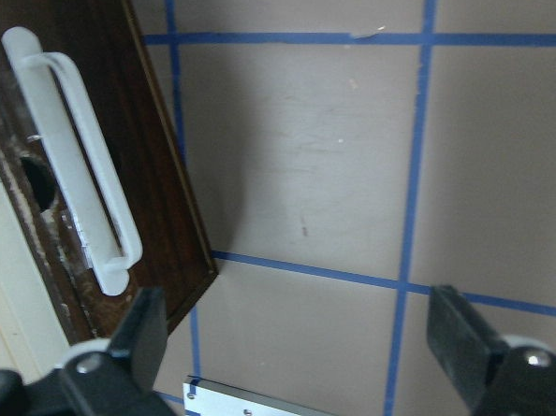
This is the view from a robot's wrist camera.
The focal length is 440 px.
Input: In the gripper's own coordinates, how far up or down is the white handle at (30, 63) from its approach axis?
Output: You'd move 9.4 cm up.
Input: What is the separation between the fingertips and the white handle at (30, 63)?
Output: The gap is 25.1 cm.
